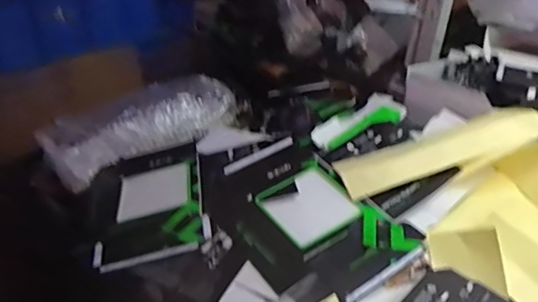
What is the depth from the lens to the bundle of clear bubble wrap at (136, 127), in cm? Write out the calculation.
Edge pixels: (51, 164), (225, 85)
Physical span across the view ≈ 39.8 cm
Span in pixels = √((225 - 51)² + (164 - 85)²) = 191 px
Focal length ≈ 480 px
Depth = focal length · physical span / span in pixels = 480 · 39.8 / 191 = 100.0 cm
